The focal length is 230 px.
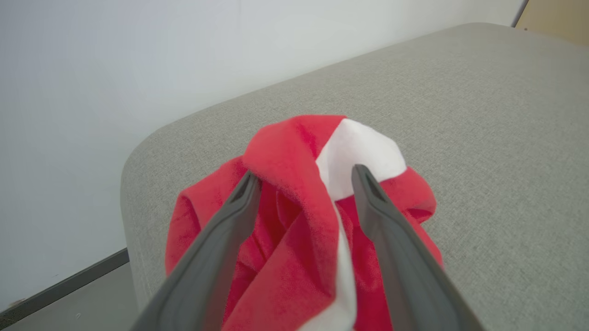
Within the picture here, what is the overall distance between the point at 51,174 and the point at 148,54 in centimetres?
25.0

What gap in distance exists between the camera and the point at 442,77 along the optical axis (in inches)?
13.56

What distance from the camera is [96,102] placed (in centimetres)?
31.7

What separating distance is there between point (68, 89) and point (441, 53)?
1.915ft

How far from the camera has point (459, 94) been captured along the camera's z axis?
1.020 ft

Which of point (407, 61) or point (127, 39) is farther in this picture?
point (407, 61)

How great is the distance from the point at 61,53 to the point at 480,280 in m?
0.47

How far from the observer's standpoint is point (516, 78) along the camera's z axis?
346 mm

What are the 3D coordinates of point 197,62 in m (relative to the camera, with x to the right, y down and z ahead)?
(-0.153, -0.160, 0.359)

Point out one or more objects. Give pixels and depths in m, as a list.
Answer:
- seat (483,115): 0.279 m

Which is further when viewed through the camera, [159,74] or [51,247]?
[51,247]

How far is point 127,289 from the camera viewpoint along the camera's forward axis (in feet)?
1.43

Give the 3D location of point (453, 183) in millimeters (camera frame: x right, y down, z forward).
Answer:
(147, 19, 209)

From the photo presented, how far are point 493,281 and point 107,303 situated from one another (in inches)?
23.16

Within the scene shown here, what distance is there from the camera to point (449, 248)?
169mm

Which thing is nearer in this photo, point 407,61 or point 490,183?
point 490,183

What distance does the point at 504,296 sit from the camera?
147mm

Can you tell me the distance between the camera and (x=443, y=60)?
386 mm
